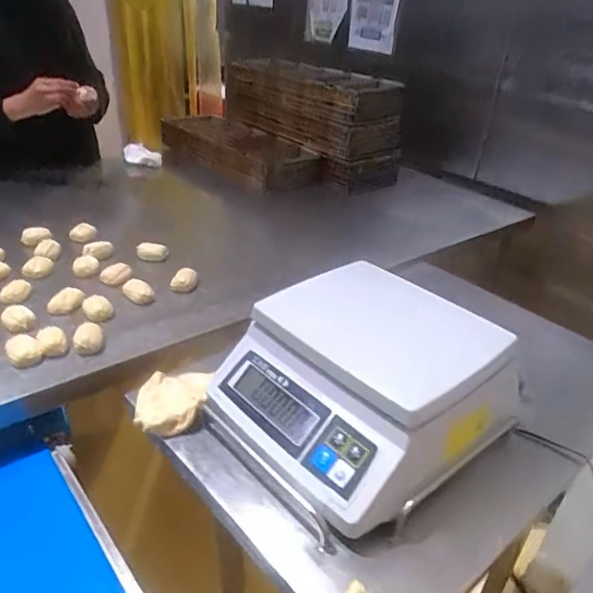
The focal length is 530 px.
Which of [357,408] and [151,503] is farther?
[151,503]

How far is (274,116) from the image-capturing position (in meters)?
1.839

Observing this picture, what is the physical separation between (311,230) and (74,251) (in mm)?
821

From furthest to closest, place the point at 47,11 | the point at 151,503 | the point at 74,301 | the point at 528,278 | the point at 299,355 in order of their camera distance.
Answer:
the point at 528,278, the point at 47,11, the point at 151,503, the point at 74,301, the point at 299,355

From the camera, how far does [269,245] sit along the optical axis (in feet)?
6.702

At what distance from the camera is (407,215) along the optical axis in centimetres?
142.8

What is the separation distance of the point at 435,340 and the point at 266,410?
7.98 inches

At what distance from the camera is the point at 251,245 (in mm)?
2048

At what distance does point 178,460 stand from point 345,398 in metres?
0.201

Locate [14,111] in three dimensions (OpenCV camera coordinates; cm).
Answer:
(-72.5, -47.4, 138.1)

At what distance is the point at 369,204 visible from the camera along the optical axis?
5.234 ft

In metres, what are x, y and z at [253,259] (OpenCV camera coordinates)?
(-0.169, -0.145, 2.073)

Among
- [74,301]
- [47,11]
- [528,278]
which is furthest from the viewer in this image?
[528,278]

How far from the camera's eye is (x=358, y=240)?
1.764 meters

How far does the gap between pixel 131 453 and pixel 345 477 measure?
1.009 metres

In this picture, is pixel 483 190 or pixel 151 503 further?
pixel 483 190

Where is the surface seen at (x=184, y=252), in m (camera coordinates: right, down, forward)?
(-0.462, -0.180, 2.182)

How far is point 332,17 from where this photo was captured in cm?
227.6

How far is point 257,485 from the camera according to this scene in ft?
1.753

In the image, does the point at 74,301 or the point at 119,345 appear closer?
the point at 119,345

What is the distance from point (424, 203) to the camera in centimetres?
134.1

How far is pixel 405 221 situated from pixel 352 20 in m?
1.163

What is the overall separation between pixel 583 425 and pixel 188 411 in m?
0.551
